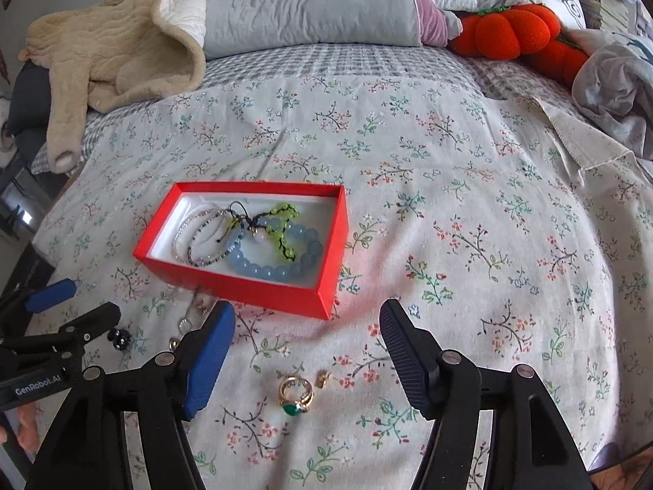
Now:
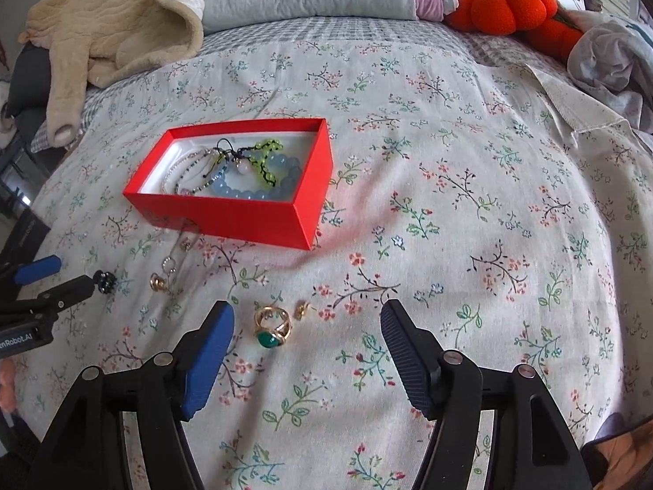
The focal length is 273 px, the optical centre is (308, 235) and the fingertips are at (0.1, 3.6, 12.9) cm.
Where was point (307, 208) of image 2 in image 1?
[327, 284]
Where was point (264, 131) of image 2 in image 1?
[279, 194]
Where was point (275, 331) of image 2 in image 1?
[299, 402]
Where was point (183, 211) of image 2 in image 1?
[198, 280]
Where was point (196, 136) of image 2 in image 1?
[206, 192]
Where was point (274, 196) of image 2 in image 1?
[295, 273]
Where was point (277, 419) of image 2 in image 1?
[303, 476]
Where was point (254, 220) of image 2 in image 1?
[274, 295]
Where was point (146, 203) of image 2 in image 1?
[158, 266]
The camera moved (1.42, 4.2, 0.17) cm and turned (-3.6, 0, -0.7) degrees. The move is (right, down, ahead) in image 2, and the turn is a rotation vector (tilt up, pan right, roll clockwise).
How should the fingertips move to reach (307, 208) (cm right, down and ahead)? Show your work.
In image 1: (327, 284)
Lens distortion: small
With the camera's turn undone = (327, 284) rotated by (3.6, 0, 0.7) degrees = (326, 267)
Disparity in y = 267 - 208 = 59 px
Pixels from centre = 267 - 235 = 32 px
Depth = (focal length * move down - pixels from centre * move ahead) / disparity = (273 * 4.2 - 32 * 0.17) / 59 = (1146.6 - 5.44) / 59 = 1141.16 / 59 = 19.3 cm
Right of the camera = (x - centre x) * depth / focal length = (307 - 308) * 19.3 / 273 = -0.1 cm
Down from the camera = (y - centre y) * depth / focal length = (208 - 235) * 19.3 / 273 = -1.9 cm
Offset = (right, down, depth) - fingertips = (-0.1, -1.9, 19.3) - (0.1, 3.6, 12.9) = (-0.2, -5.5, 6.4) cm
Between the fingers? no
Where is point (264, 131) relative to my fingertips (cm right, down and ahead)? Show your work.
In image 1: (279, 194)
Lens distortion: too large to triangulate
Estimated depth ≈ 22.9 cm
Right of the camera ≈ -3.9 cm
Down from the camera ≈ -9.3 cm
Offset = (right, down, depth) - fingertips = (-3.9, -9.3, 22.9) - (0.1, 3.6, 12.9) = (-4.0, -12.9, 10.0) cm
Between the fingers? no
